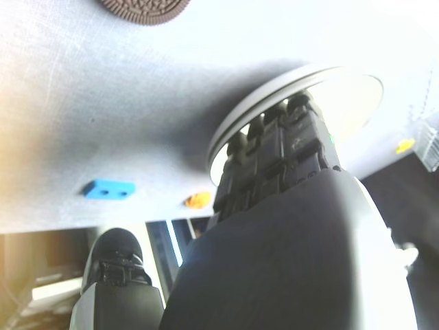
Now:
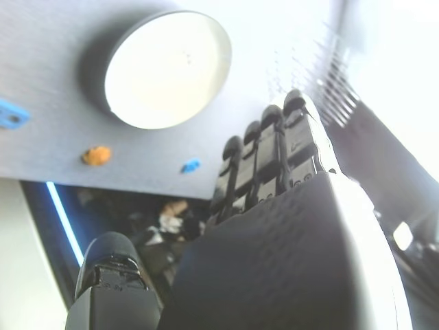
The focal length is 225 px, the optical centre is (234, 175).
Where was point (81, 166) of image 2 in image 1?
[183, 209]
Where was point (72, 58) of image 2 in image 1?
[172, 135]
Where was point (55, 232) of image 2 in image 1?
[163, 242]
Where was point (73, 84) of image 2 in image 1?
[175, 155]
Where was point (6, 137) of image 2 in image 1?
[118, 202]
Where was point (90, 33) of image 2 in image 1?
[190, 110]
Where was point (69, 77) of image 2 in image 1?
[170, 151]
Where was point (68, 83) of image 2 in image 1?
[170, 155]
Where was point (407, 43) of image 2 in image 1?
out of view
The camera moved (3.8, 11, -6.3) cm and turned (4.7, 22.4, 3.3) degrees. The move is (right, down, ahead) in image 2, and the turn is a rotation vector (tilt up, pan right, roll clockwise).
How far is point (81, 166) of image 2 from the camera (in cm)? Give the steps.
Match in image 1: (183, 209)
Lens distortion: small
With the camera's turn undone = (183, 209) rotated by (-4.7, -22.4, -3.3) degrees = (77, 243)
Disparity in y = 243 - 166 = 77 px
Pixels from centre = 243 - 175 = 68 px
Depth = (focal length · move down - pixels from centre · move ahead) / disparity = (225 · 11 - 68 · (-6.3)) / 77 = (2475 - (-428.4)) / 77 = 2903.4 / 77 = 37.7 cm
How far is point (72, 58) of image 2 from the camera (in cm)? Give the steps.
Match in image 1: (172, 135)
Lens distortion: small
With the camera's turn undone = (172, 135) rotated by (-4.7, -22.4, -3.3) degrees = (59, 155)
Disparity in y = 155 - 58 = 97 px
Pixels from centre = 155 - 175 = -20 px
Depth = (focal length · move down - pixels from centre · move ahead) / disparity = (225 · 11 - (-20) · (-6.3)) / 97 = (2475 - 126) / 97 = 2349 / 97 = 24.2 cm
